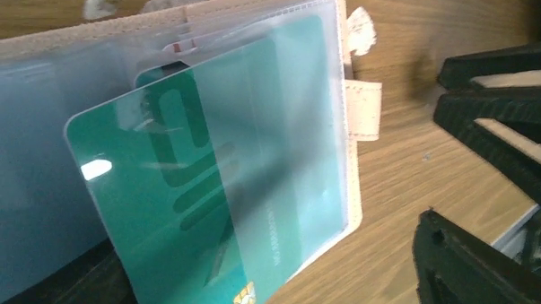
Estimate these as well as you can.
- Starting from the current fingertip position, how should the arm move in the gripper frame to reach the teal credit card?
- Left: 0.9 inches, up: 1.1 inches, back: 0.2 inches.
